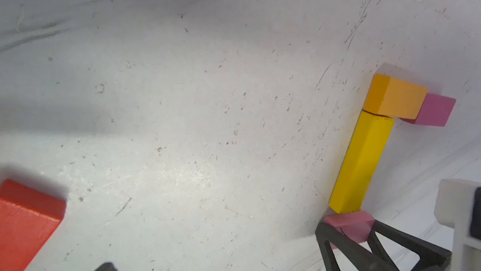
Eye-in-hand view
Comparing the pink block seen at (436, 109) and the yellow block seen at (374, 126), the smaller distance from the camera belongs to the yellow block.
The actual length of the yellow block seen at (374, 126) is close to 3.5 inches.
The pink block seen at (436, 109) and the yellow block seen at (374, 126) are 3.5 inches apart.
